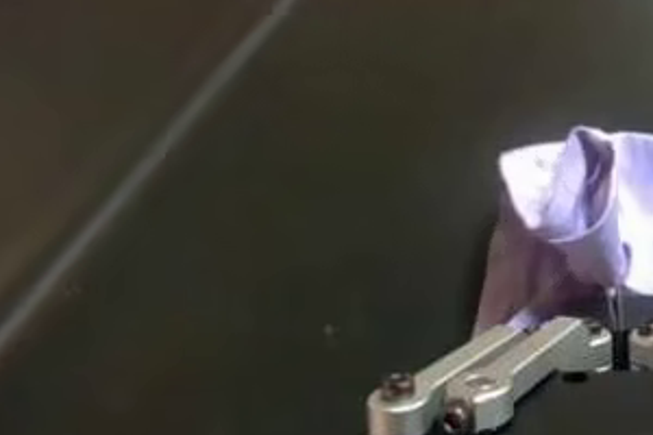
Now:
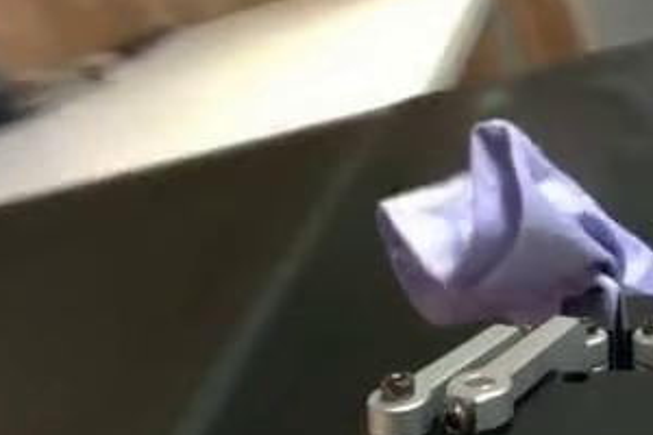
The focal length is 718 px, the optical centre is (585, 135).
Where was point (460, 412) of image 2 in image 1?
on the gripper
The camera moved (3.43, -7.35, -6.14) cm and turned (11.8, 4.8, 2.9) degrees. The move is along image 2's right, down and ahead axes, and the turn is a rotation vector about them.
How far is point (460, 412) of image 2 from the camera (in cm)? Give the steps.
Match in image 1: it moves with the camera, so can't triangulate
Depth ≈ 15.0 cm
